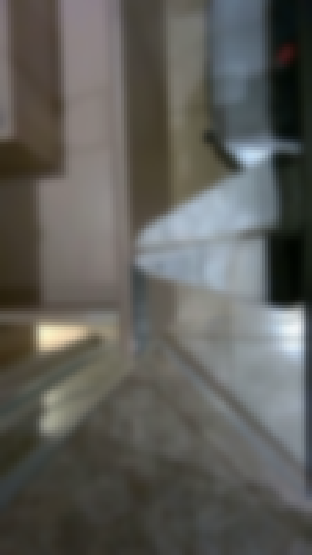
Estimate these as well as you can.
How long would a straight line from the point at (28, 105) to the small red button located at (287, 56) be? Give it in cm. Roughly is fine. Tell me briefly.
Just about 41 cm.
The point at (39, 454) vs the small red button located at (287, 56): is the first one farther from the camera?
nope
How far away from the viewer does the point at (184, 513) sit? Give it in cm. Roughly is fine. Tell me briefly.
Estimated at 74 cm.
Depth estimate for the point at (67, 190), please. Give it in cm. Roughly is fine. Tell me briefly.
The camera is 52 cm from the point at (67, 190).
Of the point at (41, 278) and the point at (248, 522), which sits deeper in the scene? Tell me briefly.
The point at (248, 522) sits farther back.
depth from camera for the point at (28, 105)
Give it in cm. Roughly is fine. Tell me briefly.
Its depth is about 43 cm.
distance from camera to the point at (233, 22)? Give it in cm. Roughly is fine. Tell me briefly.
Somewhere near 47 cm.
